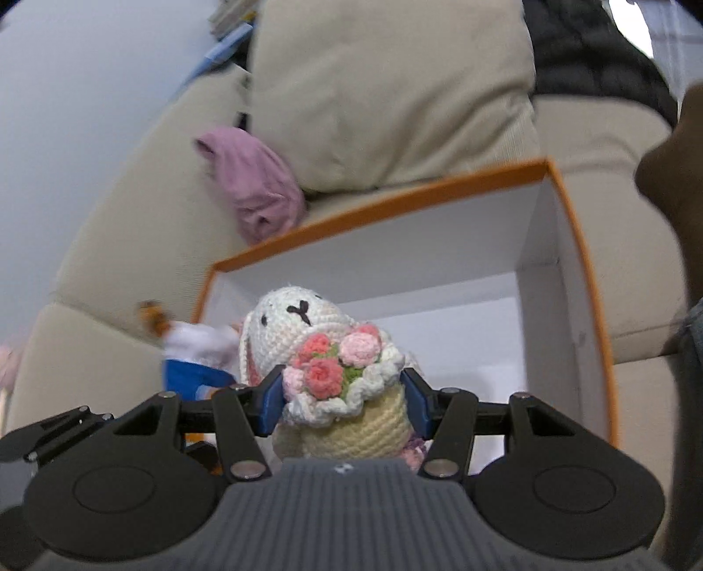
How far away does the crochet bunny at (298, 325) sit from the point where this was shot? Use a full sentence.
The crochet bunny at (298, 325) lies at roughly 142 mm from the camera.

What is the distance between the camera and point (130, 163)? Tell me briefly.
The scene depth at point (130, 163) is 429 mm.

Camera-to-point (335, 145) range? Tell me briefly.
The scene depth at point (335, 145) is 371 mm.

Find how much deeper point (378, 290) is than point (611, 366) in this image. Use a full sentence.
Point (378, 290) sits deeper in the scene than point (611, 366), by 203 mm.

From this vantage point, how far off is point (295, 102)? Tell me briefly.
The camera sees point (295, 102) at a depth of 376 mm.

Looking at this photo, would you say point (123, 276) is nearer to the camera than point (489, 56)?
Nope

